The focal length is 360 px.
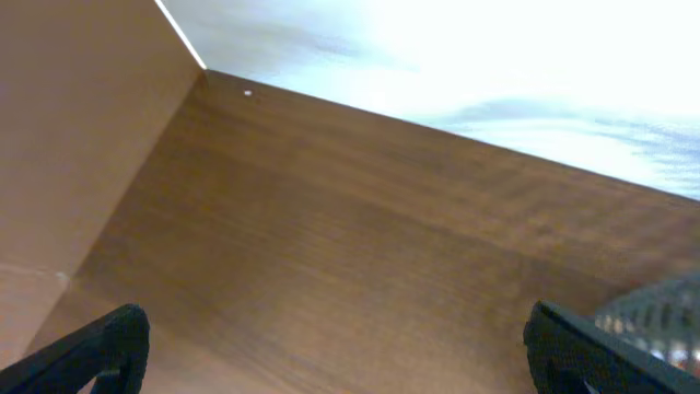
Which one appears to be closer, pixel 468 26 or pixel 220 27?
pixel 468 26

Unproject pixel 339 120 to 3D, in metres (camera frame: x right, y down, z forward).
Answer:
(-0.021, -0.128, 0.593)

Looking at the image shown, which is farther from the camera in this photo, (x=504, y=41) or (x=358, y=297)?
(x=358, y=297)

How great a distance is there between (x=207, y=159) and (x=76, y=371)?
1.866 ft

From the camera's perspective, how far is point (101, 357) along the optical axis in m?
0.076

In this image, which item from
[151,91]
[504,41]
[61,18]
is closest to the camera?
[504,41]

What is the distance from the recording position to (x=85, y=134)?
0.497m

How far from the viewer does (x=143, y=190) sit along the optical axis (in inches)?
23.11

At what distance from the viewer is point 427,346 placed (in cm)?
45.2

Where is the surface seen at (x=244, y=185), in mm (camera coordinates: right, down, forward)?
(-172, -20, 569)

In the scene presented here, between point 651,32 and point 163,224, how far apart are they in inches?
25.24

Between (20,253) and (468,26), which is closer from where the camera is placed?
(468,26)

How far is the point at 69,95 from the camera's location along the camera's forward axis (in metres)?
0.462

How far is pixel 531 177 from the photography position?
518 millimetres

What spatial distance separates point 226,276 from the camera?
1.696 feet

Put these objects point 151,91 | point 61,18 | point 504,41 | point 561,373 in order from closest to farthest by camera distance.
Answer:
point 561,373
point 504,41
point 61,18
point 151,91

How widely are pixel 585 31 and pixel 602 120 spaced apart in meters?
0.136

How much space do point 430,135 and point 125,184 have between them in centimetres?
50.7

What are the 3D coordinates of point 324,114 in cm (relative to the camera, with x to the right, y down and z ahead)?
(-4.7, -14.1, 60.1)

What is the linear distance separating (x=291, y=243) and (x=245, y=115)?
0.252m

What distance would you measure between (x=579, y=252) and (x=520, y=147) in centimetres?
16.6

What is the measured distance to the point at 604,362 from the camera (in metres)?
0.067

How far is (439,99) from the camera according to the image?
1.633 feet
